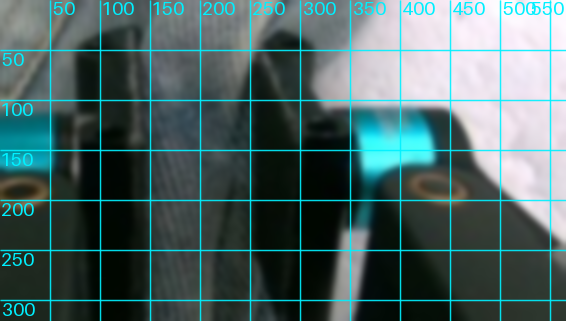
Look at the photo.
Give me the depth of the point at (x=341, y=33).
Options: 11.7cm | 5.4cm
11.7cm

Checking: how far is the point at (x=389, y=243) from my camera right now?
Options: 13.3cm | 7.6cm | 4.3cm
7.6cm

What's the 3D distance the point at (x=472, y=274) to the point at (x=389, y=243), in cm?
1.0cm

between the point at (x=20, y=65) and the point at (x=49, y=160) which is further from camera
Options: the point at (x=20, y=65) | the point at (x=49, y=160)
the point at (x=20, y=65)

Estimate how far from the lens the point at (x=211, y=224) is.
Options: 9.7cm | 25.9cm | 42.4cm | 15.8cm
9.7cm

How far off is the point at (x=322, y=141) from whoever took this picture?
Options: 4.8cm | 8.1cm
8.1cm

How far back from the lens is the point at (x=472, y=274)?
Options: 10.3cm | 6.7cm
6.7cm

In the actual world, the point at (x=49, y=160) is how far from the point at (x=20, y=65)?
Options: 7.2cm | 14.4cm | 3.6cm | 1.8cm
3.6cm

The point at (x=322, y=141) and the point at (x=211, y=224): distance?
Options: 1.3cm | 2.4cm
2.4cm

